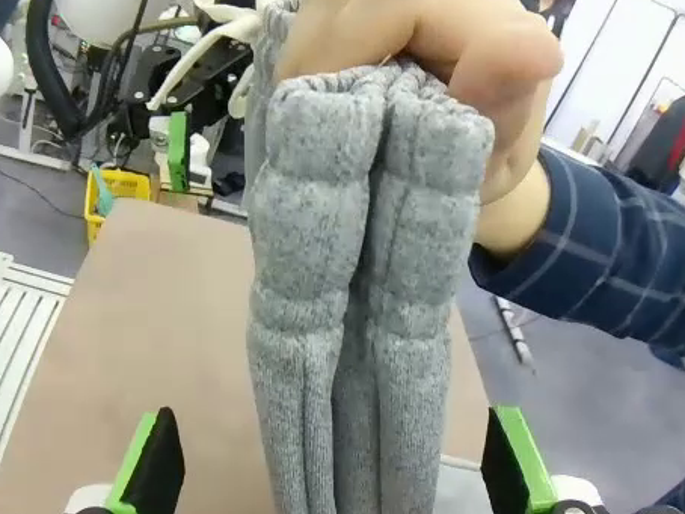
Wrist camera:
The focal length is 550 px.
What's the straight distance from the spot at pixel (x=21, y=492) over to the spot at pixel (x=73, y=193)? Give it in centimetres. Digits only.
206.5

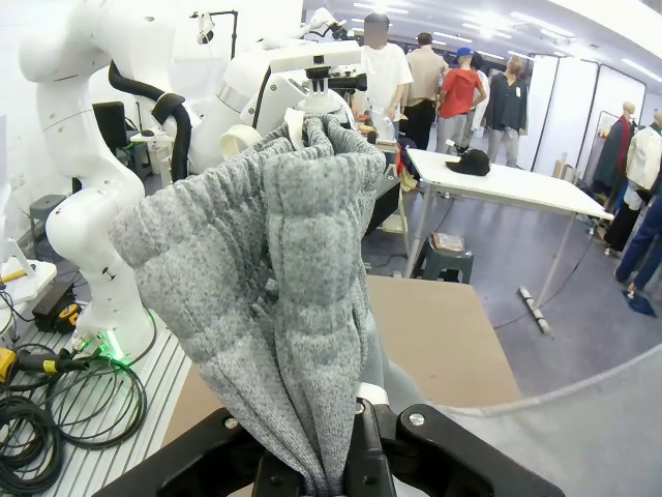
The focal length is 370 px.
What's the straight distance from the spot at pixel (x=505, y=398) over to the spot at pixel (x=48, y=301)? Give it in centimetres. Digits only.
105.2

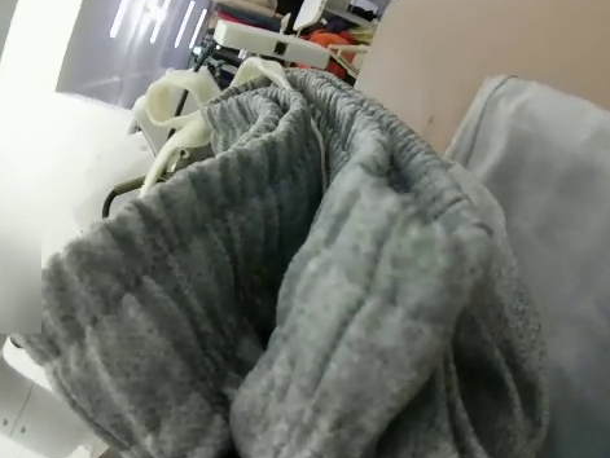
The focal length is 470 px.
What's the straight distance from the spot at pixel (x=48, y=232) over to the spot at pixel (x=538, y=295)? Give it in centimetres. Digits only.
418.1

